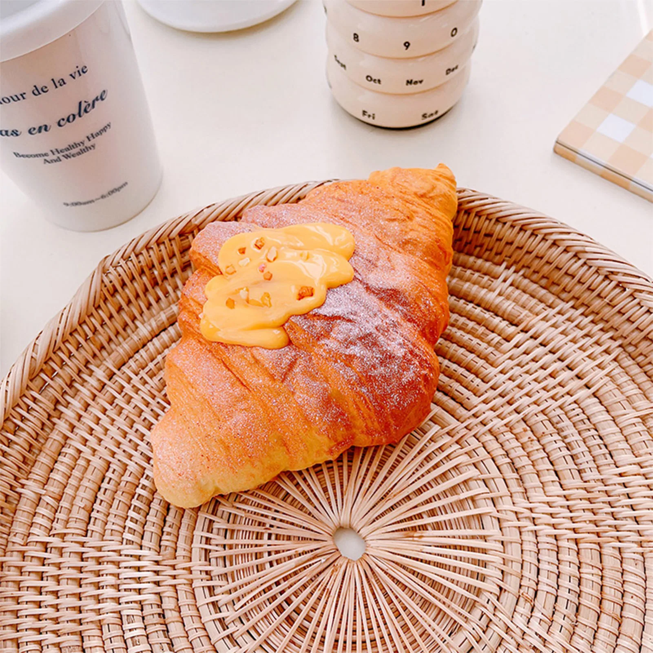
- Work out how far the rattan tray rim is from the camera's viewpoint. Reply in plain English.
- Seen from the camera, the rattan tray rim lies at a depth of 42.9cm.
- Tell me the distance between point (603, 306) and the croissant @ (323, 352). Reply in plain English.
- The direct distance between point (603, 306) and the croissant @ (323, 352) works out to 11.9cm.
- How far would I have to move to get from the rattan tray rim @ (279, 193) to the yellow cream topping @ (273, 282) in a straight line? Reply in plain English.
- The actual distance between the rattan tray rim @ (279, 193) and the yellow cream topping @ (273, 282) is close to 6.4cm.
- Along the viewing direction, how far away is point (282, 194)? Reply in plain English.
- Point (282, 194) appears at a camera distance of 42.9cm.
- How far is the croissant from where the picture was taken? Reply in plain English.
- The camera depth at the croissant is 37.1cm.
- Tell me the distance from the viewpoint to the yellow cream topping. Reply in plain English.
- The yellow cream topping appears at a camera distance of 37.8cm.
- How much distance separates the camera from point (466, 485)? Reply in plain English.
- The camera is separated from point (466, 485) by 40.0cm.
